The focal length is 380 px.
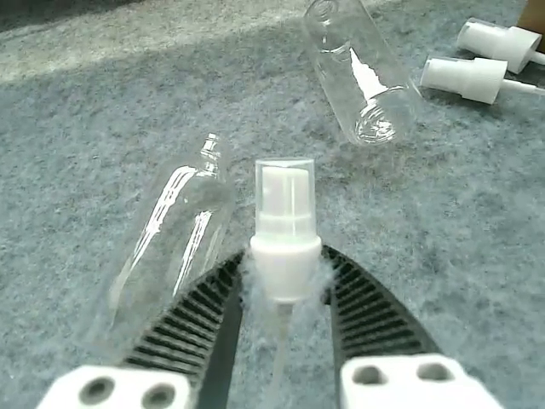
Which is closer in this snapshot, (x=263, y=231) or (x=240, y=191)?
(x=263, y=231)

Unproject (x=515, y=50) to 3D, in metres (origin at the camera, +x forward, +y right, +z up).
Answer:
(0.218, 0.138, 0.087)

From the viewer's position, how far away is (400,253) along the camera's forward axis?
184 millimetres

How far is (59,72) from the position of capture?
26.7cm

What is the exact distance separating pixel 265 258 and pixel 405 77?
18.2 cm

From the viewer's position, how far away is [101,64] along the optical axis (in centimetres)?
26.8

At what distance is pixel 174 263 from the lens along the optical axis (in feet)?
0.627

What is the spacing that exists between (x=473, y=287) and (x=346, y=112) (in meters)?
0.116

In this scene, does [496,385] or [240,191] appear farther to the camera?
[240,191]

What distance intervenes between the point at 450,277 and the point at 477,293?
1.3cm

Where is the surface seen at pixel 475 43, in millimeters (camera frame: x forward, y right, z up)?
(232, 123, 97)

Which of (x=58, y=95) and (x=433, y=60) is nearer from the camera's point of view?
(x=433, y=60)

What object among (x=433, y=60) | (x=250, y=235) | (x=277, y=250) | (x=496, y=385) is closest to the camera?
(x=277, y=250)

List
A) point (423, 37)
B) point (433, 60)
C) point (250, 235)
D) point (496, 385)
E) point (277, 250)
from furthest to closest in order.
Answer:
point (423, 37)
point (433, 60)
point (250, 235)
point (496, 385)
point (277, 250)

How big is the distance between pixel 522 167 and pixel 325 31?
150 millimetres

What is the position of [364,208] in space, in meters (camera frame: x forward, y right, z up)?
(0.197, 0.047, -0.002)

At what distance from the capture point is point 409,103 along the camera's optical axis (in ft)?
0.742

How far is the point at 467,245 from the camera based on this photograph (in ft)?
0.602

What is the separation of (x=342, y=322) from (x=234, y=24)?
24.5 cm

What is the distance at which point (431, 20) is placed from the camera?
0.857ft

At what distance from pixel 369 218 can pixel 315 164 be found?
4.3 centimetres

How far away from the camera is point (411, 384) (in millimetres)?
72

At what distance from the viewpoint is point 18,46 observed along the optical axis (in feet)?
0.936
